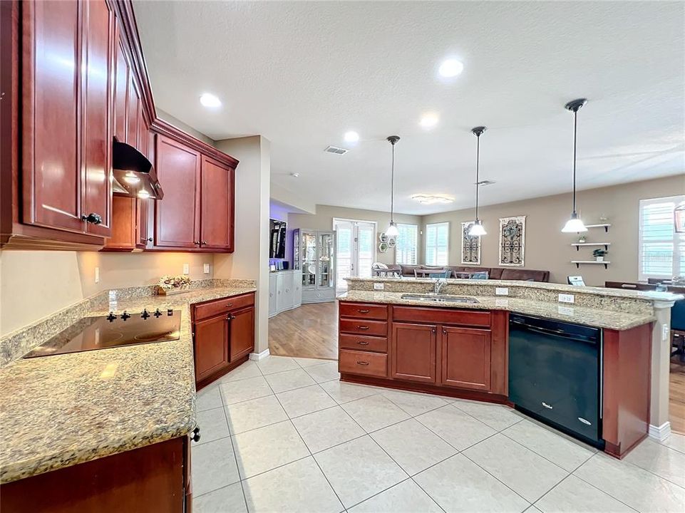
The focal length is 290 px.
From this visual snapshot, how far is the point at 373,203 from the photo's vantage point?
7957mm

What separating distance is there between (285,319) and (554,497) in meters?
4.79

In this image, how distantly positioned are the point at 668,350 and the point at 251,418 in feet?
10.6

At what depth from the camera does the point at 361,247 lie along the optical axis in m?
9.00

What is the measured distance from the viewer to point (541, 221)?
6762 mm

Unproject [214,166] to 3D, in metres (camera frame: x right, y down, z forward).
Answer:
(-1.46, -1.03, 3.27)

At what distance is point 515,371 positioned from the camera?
2.43m

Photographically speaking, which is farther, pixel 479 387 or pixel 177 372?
pixel 479 387

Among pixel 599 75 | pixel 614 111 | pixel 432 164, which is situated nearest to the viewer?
pixel 599 75

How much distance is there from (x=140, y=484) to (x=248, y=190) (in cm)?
316

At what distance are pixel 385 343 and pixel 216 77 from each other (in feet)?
9.10

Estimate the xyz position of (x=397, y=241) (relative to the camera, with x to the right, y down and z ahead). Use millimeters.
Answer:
(1869, -498, 9727)

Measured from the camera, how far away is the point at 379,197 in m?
7.17

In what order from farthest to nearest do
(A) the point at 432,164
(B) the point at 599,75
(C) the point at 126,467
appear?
(A) the point at 432,164 > (B) the point at 599,75 > (C) the point at 126,467

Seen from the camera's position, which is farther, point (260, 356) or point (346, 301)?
point (260, 356)

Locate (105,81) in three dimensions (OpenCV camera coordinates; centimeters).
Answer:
(-95, -70, 115)

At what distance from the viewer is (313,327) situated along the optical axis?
5.20 metres

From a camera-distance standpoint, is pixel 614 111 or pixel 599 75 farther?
pixel 614 111

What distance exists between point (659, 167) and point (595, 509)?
5293 millimetres

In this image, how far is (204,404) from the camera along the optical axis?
2.50m

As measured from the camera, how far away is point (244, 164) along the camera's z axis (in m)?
3.55

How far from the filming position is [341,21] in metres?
1.74

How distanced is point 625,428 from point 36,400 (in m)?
3.15
